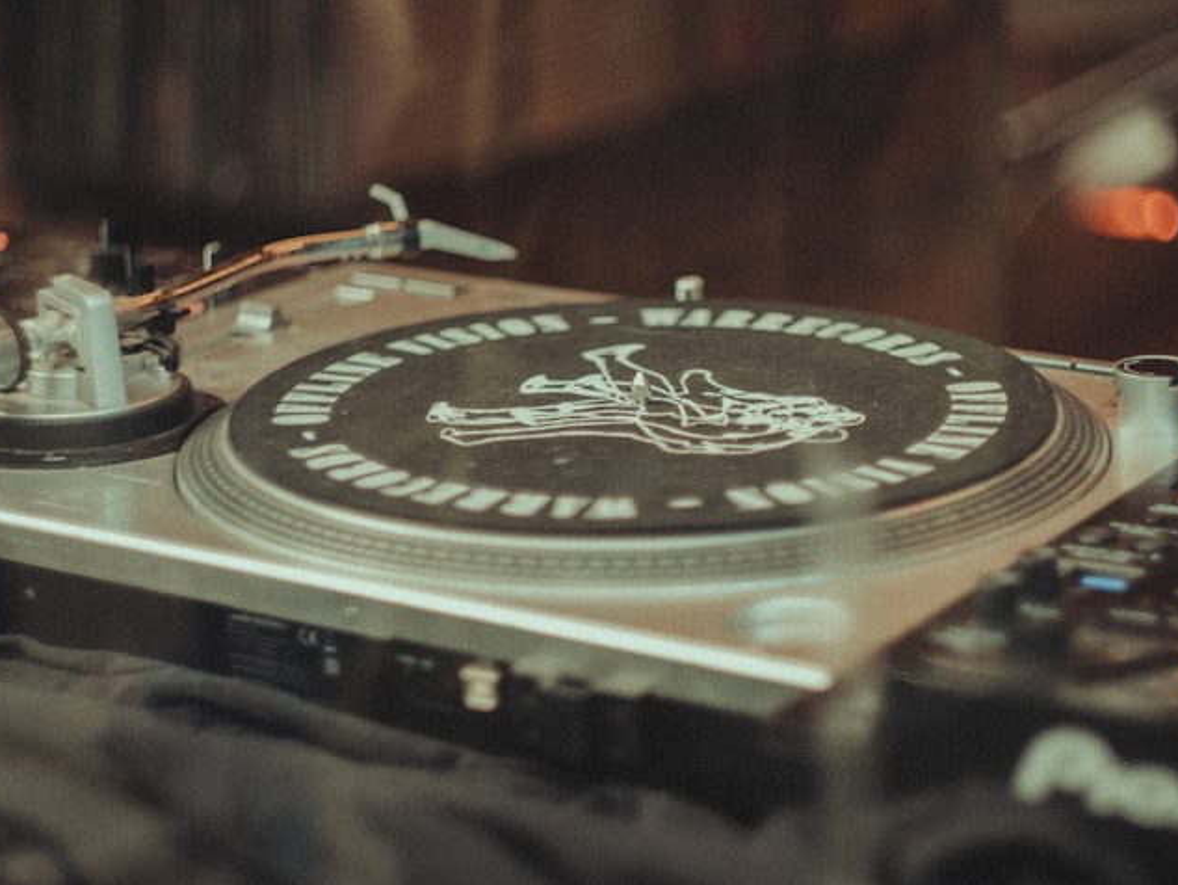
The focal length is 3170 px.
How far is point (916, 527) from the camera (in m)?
1.05
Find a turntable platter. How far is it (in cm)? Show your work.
Pixel: (641, 443)
Endpoints: (181, 465), (1095, 428)
Apparent size = sqrt((1095 - 181)^2 + (465 - 428)^2) = 915 px
Real size: about 32.7 cm
Distance = focal length * real size / apparent size = 3170 * 32.7 / 915 = 113.3 cm
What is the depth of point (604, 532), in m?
1.03
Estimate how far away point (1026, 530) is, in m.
1.07
